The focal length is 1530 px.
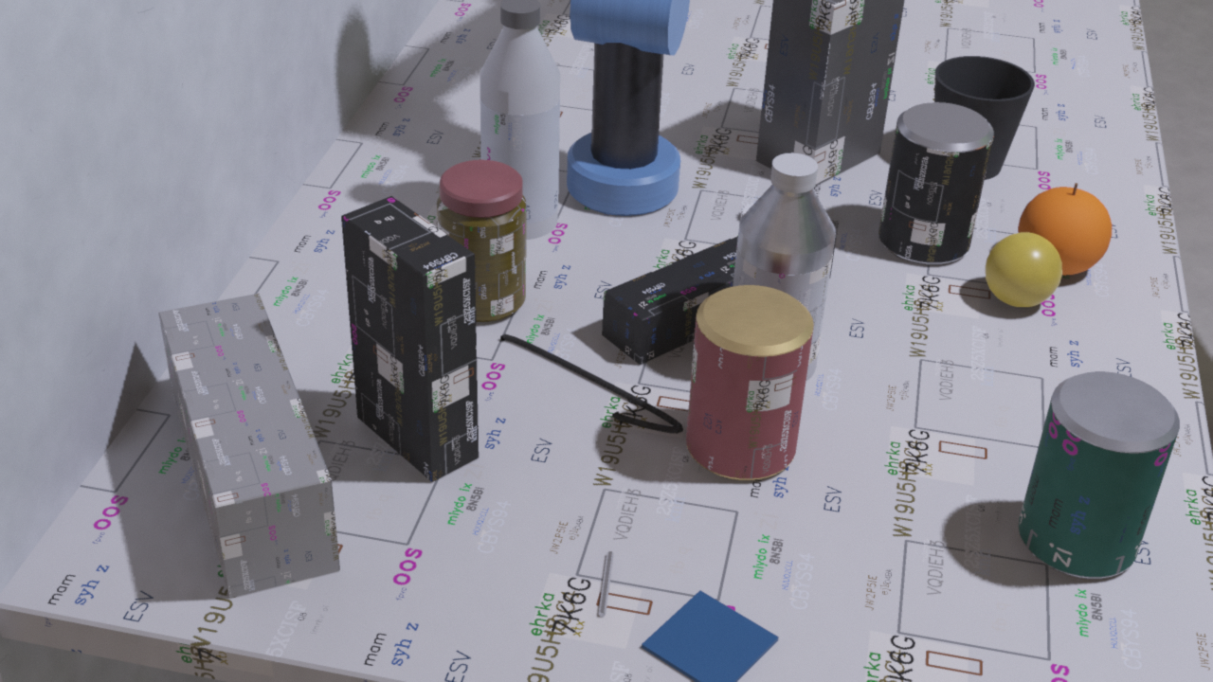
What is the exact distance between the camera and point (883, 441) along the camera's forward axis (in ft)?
3.413

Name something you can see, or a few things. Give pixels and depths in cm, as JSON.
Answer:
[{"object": "jar", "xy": [488, 230], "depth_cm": 108.1}, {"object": "bottle", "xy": [523, 112], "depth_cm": 115.8}]

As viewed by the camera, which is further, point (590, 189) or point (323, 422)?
point (590, 189)

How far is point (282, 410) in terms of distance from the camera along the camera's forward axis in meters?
0.929

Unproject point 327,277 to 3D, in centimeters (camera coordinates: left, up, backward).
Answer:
(21.4, 4.9, -117.6)

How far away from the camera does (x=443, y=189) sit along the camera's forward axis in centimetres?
108.2

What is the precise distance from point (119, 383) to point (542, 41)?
1.311 ft

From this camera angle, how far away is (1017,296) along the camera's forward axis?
3.768ft

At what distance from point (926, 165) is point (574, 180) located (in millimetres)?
287

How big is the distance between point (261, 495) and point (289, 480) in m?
0.019

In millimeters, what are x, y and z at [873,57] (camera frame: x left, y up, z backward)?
(-223, 237, -1279)

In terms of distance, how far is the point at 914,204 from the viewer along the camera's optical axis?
3.892ft

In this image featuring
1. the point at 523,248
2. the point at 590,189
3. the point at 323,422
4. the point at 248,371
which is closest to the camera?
the point at 248,371

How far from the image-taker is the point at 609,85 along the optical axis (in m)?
1.213

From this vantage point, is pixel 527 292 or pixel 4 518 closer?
pixel 4 518

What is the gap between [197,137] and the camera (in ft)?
3.508

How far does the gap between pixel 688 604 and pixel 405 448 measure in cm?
22.1

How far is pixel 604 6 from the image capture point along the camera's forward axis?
3.826ft
